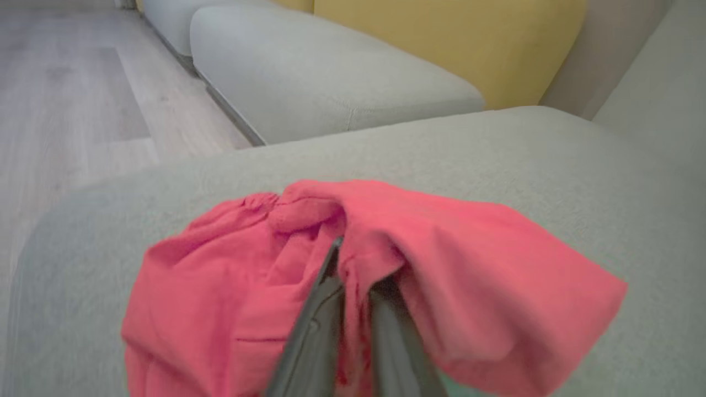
camera range gap the yellow backrest at (x=440, y=39) over the surface at (x=90, y=309): 0.765 m.
camera range gap the surface at (x=121, y=27) over the surface at (x=657, y=63): 1.277 m.
camera range gap the surface at (x=332, y=64) over the surface at (x=513, y=122): 0.145 m.
the surface at (x=448, y=97) camera range: 0.729 m.
camera range to the surface at (x=236, y=238): 0.136 m.
Distance (the surface at (x=657, y=63), the yellow backrest at (x=440, y=39)): 0.646 m.
spatial distance the surface at (x=513, y=122) to the surface at (x=90, y=309): 0.664 m.
